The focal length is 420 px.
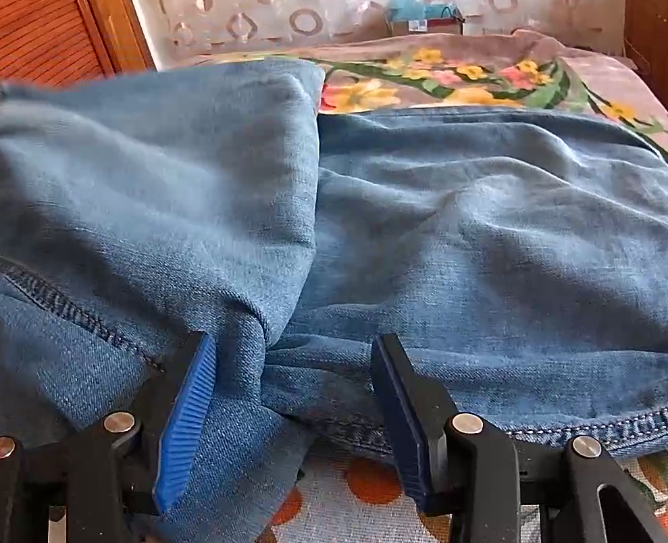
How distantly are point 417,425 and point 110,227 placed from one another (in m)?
0.143

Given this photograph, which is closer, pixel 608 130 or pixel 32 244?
pixel 32 244

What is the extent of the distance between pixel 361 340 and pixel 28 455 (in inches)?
4.77

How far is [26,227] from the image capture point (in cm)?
16.4

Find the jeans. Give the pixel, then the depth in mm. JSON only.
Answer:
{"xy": [499, 251], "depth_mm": 176}

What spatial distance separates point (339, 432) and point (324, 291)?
68 mm

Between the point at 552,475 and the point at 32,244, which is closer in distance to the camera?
the point at 552,475

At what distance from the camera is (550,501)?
0.225ft

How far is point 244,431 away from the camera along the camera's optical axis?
13.3 centimetres

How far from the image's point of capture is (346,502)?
13.0cm

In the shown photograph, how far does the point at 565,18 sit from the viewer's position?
4.674 ft

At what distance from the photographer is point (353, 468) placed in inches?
5.47

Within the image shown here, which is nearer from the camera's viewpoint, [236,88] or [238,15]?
[236,88]

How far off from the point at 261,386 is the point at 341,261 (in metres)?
0.075

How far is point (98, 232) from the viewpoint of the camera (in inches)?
6.11

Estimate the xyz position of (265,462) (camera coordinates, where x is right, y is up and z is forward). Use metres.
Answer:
(-0.022, -0.065, 0.130)

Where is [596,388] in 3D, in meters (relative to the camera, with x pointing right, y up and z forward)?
(0.099, -0.045, 0.131)

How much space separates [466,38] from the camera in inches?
40.96
